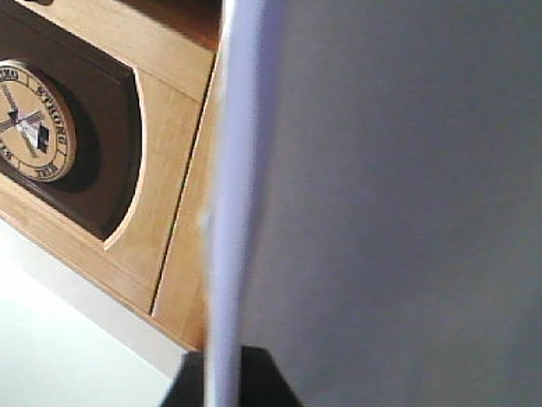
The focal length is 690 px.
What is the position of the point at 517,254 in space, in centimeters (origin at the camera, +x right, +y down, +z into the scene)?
(7.8, 1.6, 22.5)

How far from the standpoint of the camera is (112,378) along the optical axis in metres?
1.02

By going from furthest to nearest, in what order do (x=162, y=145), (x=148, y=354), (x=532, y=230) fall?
(x=148, y=354), (x=162, y=145), (x=532, y=230)

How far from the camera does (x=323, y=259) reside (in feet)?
0.75

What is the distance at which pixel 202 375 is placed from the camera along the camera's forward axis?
10.3 cm

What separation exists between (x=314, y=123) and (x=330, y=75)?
0.02 m

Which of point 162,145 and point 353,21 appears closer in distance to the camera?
point 353,21

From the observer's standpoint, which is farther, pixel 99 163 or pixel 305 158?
pixel 99 163

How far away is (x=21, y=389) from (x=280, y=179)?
1.11 meters

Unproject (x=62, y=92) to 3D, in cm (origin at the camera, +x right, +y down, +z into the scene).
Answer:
(-24.8, -13.2, 81.0)

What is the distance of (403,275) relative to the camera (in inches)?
9.07

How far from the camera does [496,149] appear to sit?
228mm

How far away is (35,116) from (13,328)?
43.0 centimetres

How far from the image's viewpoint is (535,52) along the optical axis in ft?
0.77

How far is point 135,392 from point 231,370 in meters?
0.95

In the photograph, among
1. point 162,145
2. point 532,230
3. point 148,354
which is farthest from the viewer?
point 148,354

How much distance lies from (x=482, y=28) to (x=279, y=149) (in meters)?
0.08

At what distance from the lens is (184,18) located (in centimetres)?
70.8

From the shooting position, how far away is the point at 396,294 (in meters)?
0.23

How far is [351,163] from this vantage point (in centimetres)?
23.2

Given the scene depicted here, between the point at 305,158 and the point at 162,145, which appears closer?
the point at 305,158

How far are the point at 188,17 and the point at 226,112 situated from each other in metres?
0.64

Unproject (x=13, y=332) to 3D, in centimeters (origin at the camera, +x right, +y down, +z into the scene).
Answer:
(-42.4, 21.3, 110.8)
